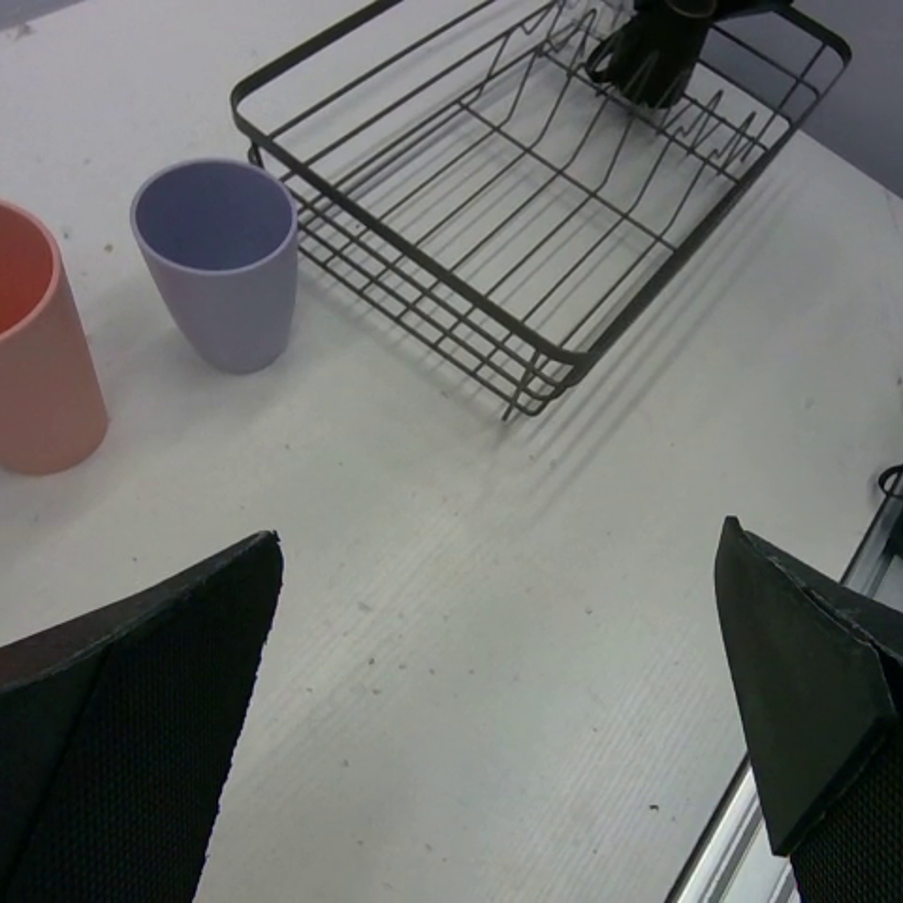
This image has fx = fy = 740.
**Question:** Using clock directions with 12 straight ahead, is the lavender cup nearer 3 o'clock or 9 o'clock for someone behind the camera facing the same way?
**Answer:** 9 o'clock

**Question:** Compared with the spot now at the image centre, does the lavender cup slip out of the picture later or earlier when the camera turns right?
**Answer:** earlier

